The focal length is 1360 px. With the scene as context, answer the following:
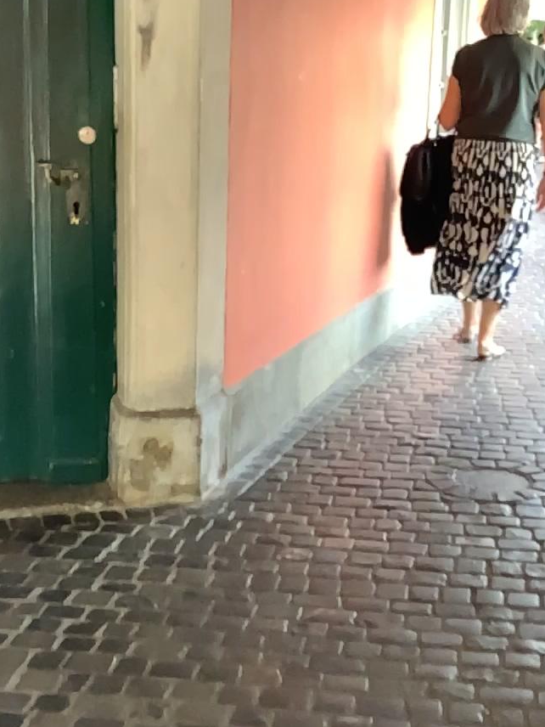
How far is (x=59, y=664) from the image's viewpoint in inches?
126

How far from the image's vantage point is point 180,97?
4.07 metres

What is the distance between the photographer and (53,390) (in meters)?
4.25

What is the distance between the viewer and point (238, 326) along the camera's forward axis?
14.6 feet

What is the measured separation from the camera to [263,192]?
450 centimetres

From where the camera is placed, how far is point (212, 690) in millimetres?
3084

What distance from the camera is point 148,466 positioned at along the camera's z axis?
13.7 ft
